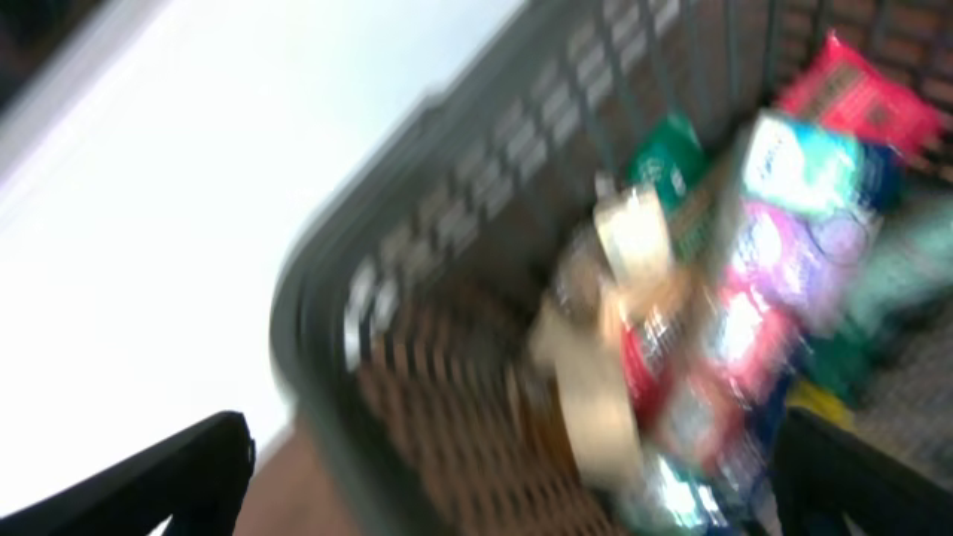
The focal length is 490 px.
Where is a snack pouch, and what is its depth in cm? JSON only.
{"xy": [842, 96], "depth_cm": 32.2}
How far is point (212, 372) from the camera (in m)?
0.485
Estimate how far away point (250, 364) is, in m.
0.508
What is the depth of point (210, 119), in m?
0.364
